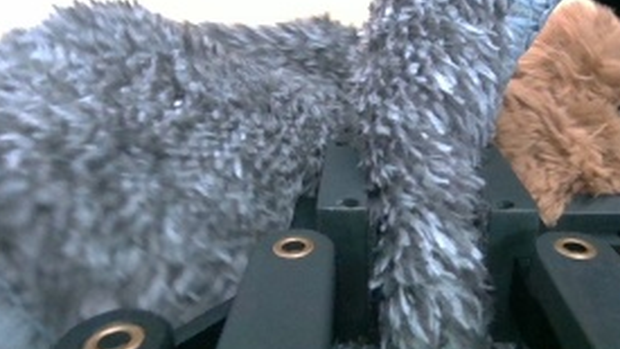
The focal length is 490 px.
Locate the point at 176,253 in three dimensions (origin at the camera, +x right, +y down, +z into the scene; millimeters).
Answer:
(-27, 17, 107)

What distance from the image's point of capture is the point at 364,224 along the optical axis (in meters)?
0.08

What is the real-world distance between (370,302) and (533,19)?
0.07 meters

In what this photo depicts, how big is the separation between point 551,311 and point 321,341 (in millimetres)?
33

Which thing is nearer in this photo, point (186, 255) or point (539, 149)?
point (186, 255)

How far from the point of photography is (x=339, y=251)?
0.275 ft

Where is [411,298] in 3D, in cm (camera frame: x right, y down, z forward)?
(1.7, 2.0, 7.8)

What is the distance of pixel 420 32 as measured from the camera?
93 millimetres

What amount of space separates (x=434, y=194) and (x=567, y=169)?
0.08 m

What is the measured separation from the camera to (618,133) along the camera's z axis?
14.3 cm

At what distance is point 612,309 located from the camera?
5.7 centimetres

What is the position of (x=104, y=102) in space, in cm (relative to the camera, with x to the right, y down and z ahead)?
(-4.5, -1.6, 11.6)

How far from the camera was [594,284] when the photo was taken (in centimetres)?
6.2

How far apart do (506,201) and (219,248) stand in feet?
0.20

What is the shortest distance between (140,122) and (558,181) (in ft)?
0.38

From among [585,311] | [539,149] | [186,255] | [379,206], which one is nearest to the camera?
[585,311]

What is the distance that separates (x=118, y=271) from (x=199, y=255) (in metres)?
0.02

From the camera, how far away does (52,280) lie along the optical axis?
101 mm

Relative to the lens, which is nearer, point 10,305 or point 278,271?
point 278,271

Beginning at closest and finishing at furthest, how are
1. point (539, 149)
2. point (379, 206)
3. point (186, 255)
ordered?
point (379, 206)
point (186, 255)
point (539, 149)

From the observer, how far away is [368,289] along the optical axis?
0.08 metres

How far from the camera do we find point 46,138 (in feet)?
0.35

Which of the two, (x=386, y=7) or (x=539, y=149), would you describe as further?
(x=539, y=149)
